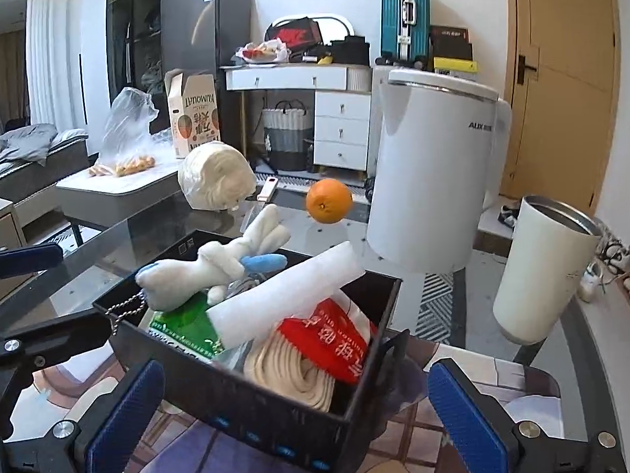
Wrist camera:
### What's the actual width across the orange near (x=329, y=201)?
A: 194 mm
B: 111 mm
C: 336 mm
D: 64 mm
D

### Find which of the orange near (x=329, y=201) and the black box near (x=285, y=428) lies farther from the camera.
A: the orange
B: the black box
A

